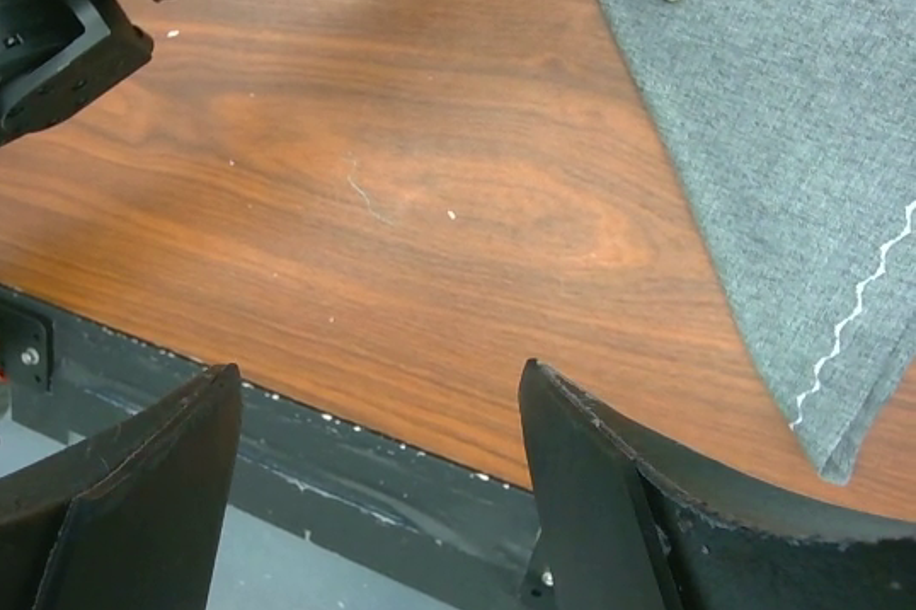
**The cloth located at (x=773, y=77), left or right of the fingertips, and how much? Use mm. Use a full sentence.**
The off-center distance of the cloth from the gripper centerline is 183 millimetres to the right.

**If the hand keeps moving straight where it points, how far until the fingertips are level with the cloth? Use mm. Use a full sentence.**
Looking down the gripper's axis, the fingertips are behind the cloth by 195 millimetres.

